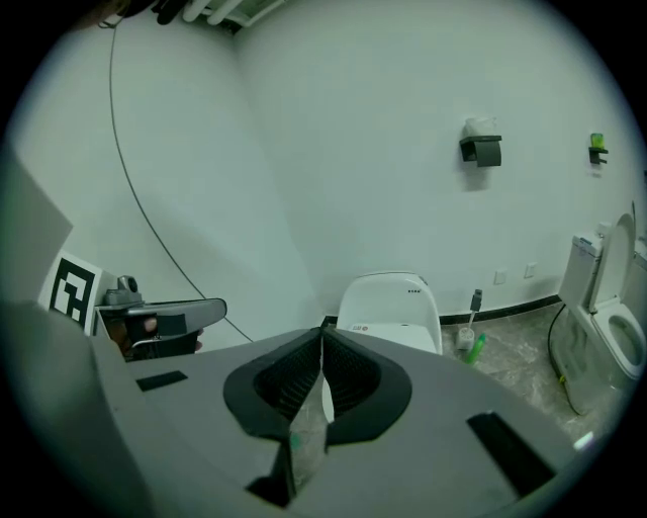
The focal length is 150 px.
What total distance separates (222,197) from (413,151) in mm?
890

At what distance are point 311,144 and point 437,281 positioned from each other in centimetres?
105.6

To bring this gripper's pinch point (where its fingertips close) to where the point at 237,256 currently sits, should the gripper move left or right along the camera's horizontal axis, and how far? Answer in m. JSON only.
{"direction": "left", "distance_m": 0.371}

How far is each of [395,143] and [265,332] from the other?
1112mm

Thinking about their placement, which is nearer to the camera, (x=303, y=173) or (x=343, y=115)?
(x=343, y=115)

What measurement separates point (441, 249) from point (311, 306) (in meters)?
0.910

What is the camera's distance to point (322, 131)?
0.664 m

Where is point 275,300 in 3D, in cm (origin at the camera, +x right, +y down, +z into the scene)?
(-25.7, 24.6, 78.9)

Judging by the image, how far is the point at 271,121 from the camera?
28.08 inches

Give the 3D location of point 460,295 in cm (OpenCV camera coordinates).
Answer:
(86.2, 25.4, 75.4)

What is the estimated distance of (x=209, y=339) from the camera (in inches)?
17.83

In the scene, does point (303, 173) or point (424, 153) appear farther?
point (303, 173)

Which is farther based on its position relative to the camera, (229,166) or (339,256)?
(339,256)

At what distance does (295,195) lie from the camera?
876mm

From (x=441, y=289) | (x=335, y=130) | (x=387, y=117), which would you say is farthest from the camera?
(x=441, y=289)

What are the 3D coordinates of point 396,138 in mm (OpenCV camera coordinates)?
(343, -547, 569)

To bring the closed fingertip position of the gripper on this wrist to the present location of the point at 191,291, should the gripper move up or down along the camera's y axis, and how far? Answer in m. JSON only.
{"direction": "down", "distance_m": 0.075}

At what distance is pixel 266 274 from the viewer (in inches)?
29.91

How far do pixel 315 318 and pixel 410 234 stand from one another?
0.869 m

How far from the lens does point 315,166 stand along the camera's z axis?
76.2cm

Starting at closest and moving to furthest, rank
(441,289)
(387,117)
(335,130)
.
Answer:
(387,117) < (335,130) < (441,289)

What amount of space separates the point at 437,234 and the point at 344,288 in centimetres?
67.1

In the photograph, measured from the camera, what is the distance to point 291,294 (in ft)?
2.995

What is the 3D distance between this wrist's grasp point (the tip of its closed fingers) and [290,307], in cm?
84.6

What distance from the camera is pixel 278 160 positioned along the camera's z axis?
812mm

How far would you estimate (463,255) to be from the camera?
66.4 centimetres

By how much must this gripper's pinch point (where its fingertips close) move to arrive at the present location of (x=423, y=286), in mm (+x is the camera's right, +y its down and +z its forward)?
(386, 66, 409)
